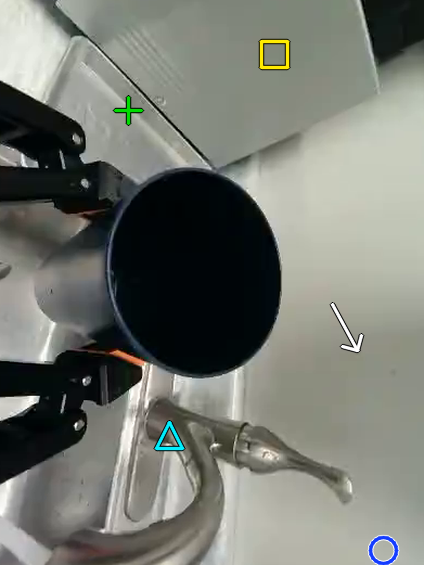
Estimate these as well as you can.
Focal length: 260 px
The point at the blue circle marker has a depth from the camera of 290mm.
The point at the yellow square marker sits 341mm from the camera.
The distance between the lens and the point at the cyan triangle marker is 337mm.
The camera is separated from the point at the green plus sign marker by 414mm.
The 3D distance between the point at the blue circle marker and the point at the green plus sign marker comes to 679mm.
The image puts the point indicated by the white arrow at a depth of 366mm.
